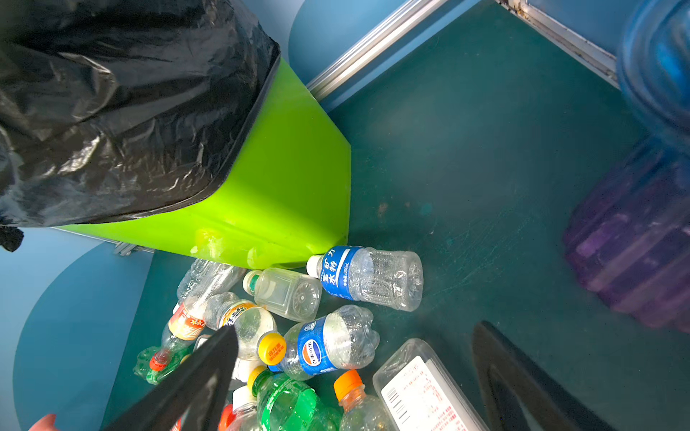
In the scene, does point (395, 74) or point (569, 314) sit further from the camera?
point (395, 74)

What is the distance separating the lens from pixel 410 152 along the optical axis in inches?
15.50

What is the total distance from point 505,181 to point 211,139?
32.3 cm

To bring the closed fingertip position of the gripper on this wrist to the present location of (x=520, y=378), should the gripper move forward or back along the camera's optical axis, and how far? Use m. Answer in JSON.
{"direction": "back", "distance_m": 0.025}

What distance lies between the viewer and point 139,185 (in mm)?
188

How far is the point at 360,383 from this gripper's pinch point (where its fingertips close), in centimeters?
22.1

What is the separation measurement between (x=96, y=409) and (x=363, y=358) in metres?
0.788

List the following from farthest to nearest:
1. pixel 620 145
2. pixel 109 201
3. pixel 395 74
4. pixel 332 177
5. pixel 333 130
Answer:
pixel 395 74
pixel 333 130
pixel 332 177
pixel 620 145
pixel 109 201

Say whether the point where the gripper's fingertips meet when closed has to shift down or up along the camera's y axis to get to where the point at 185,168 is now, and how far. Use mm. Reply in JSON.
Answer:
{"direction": "up", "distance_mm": 73}

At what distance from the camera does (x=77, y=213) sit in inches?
8.24

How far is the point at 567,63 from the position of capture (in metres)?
0.310

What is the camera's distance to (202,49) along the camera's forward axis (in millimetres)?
205

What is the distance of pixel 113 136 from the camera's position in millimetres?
162

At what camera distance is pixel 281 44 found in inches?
18.01

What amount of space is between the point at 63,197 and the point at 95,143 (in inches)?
2.65

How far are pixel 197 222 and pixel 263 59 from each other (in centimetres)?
19.5

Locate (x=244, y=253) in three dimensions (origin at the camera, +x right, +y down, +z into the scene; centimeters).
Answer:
(-15.1, 7.6, 35.6)

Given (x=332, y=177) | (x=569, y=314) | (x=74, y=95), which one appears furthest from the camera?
(x=332, y=177)

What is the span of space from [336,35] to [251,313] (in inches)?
18.58

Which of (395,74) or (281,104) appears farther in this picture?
(395,74)

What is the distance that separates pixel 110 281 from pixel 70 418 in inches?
11.88

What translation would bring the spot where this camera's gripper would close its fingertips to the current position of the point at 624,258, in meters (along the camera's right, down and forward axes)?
(0.169, -0.016, 0.052)

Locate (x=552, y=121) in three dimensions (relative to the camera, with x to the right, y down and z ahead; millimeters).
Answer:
(248, -86, 292)

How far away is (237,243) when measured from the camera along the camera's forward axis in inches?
12.56

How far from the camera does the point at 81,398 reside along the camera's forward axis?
59.0cm

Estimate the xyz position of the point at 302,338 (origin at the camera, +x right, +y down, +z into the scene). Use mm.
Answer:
(-55, 161, 297)

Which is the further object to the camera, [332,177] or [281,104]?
[332,177]
